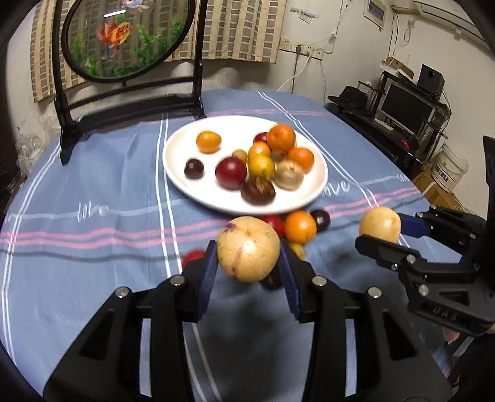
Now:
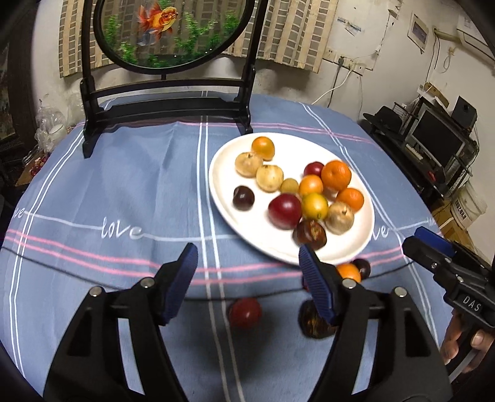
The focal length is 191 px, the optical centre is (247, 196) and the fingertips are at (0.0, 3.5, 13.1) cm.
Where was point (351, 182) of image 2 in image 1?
[298, 142]
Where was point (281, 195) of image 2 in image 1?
[225, 159]
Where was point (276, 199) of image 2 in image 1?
[220, 163]
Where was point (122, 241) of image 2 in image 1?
[93, 219]
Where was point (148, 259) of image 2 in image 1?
[113, 229]
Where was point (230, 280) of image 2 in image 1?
[183, 237]
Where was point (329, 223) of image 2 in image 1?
[278, 180]
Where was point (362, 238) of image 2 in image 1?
[314, 189]
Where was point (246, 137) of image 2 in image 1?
[198, 122]
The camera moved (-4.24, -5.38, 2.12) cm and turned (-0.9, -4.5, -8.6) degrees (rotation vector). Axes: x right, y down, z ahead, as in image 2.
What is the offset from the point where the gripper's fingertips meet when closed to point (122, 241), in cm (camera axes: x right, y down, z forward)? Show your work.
Match in image 1: (93, 219)
Lens distortion: too large to triangulate
Estimated depth ≈ 17.7 cm
Right of the camera ≈ -14.2 cm
Down from the camera ≈ 5.2 cm
From the fingertips = (right, down, depth) − fingertips = (-14.2, 5.2, 17.7) − (0.0, 3.5, 13.1) = (-14.2, 1.7, 4.6) cm
Would the fingertips close on that exact spot? no
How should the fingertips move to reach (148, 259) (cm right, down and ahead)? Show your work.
Match in image 1: (113, 229)
Lens distortion: too large to triangulate
Estimated depth ≈ 17.2 cm
Right of the camera ≈ -10.4 cm
Down from the camera ≈ 6.7 cm
From the fingertips = (right, down, depth) − fingertips = (-10.4, 6.7, 17.2) − (0.0, 3.5, 13.1) = (-10.4, 3.2, 4.1) cm
Would the fingertips close on that exact spot? no
